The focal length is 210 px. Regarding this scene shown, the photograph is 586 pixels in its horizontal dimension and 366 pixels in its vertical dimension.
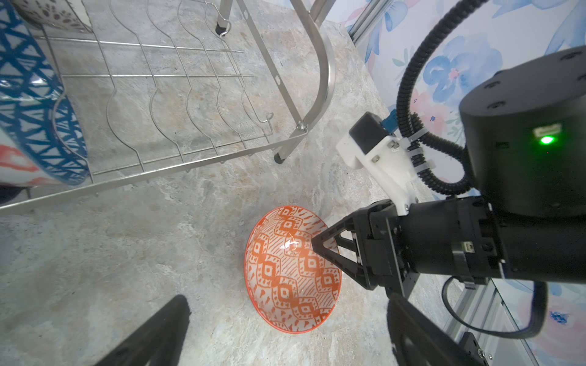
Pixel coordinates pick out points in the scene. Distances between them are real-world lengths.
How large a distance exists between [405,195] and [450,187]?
0.034 meters

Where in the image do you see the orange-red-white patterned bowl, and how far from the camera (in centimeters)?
(291, 272), 24.8 centimeters

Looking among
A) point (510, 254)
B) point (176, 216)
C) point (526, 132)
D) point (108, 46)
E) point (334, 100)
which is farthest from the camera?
point (334, 100)

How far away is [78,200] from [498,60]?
73.3 cm

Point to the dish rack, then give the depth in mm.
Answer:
[323, 79], 209 mm

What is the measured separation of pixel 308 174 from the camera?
33.8 centimetres

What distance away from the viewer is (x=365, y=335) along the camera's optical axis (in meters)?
0.291

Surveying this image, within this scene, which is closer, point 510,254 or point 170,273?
point 510,254

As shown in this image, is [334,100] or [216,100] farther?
[334,100]

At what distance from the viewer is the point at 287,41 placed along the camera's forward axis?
0.437 m

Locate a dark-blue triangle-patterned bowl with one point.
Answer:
(31, 110)

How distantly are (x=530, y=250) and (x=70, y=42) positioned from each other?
442 mm

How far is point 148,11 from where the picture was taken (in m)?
0.293

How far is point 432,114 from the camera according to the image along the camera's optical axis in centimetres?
54.7

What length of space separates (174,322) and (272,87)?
0.358 metres

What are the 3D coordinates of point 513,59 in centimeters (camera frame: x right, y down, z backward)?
(45.9, -24.4, -41.9)

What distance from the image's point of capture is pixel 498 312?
485mm

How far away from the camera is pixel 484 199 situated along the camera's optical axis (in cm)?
12.9

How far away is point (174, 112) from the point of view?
262 millimetres

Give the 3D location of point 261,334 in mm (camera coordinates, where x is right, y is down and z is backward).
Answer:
(-29, 152, -226)
